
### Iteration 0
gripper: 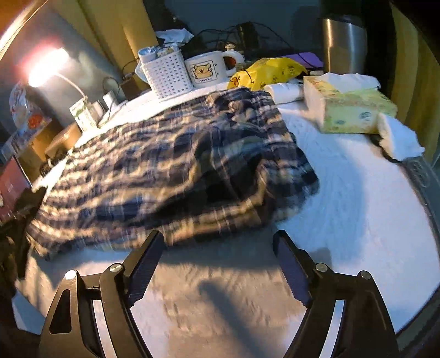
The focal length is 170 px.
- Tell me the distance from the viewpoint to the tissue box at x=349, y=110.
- 14.3 cm
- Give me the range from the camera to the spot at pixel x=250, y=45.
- 35.2 cm

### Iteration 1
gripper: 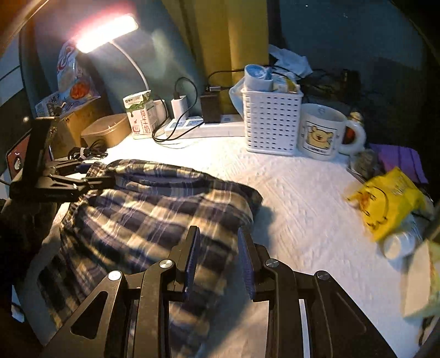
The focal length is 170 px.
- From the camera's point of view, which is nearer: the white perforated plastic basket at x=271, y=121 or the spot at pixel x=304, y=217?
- the spot at pixel x=304, y=217

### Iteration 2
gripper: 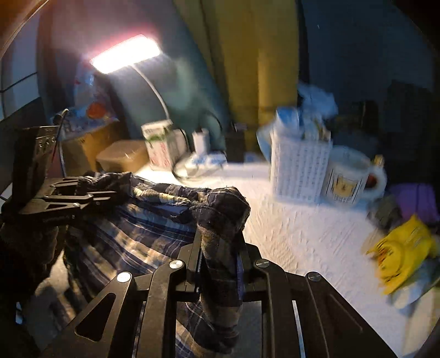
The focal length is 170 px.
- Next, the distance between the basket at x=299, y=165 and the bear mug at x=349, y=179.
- 9.4 cm
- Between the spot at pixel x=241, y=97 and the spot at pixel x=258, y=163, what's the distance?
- 14.0 cm
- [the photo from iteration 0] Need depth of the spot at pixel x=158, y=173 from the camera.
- 16.5 cm

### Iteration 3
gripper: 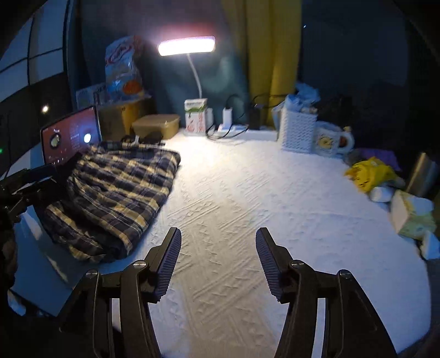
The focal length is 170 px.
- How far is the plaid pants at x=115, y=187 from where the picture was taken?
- 27.3 cm
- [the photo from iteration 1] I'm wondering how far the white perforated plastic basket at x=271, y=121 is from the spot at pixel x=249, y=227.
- 17.6 cm
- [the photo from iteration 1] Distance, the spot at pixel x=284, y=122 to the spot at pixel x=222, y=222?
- 19.3 cm
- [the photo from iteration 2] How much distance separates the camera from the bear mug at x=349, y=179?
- 21.5 cm
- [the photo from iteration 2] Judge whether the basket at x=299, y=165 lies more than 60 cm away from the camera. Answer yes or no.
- no
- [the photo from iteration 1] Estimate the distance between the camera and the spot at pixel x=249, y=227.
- 17.0 cm
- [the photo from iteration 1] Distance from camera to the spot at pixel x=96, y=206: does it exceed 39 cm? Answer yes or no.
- no
